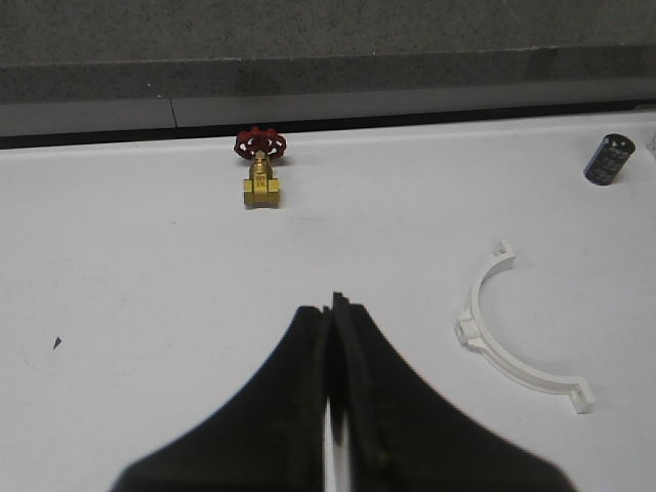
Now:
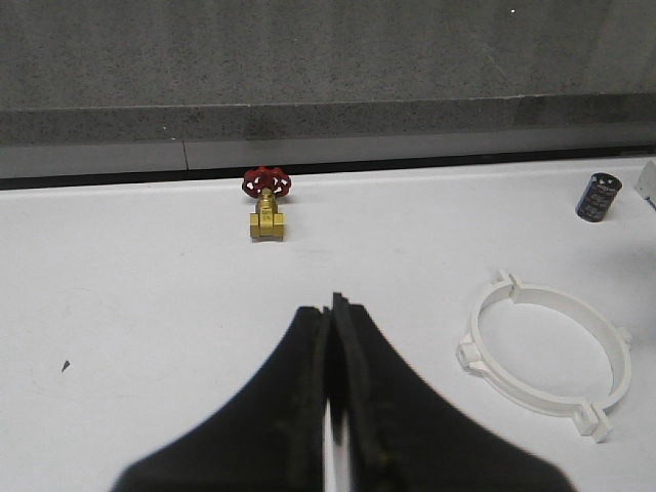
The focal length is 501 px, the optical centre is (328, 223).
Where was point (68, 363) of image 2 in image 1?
[59, 340]
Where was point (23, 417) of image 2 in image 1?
[17, 398]
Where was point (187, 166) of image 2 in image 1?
[175, 124]
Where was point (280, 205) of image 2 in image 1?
[275, 168]
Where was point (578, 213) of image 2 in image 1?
[586, 176]
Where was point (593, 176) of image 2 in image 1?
[606, 138]
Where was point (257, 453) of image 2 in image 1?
on the gripper
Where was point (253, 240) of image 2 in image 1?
[247, 207]
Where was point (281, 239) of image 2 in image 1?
[276, 206]
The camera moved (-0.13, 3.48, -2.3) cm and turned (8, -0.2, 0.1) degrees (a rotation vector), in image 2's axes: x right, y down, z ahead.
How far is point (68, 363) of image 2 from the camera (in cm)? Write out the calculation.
In image 1: (59, 340)
Lens distortion: small
With the camera's turn undone = (59, 340) rotated by (-8, 0.2, -0.1) degrees = (50, 417)
Shift in y = 417 - 363 = 54 px
Pixels from centre = 417 - 223 = 194 px
Depth = (focal length · move down - pixels from centre · move ahead) / shift = (501 · 3.48 - 194 · (-2.3)) / 54 = (1743.48 - (-446.2)) / 54 = 2189.68 / 54 = 40.5 cm
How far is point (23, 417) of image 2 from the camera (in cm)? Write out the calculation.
In image 1: (17, 398)
Lens distortion: small
With the camera's turn undone = (17, 398) rotated by (-8, 0.2, -0.1) degrees = (1, 481)
Shift in y = 481 - 417 = 64 px
Pixels from centre = 481 - 223 = 258 px
Depth = (focal length · move down - pixels from centre · move ahead) / shift = (501 · 3.48 - 258 · (-2.3)) / 64 = (1743.48 - (-593.4)) / 64 = 2336.88 / 64 = 36.5 cm
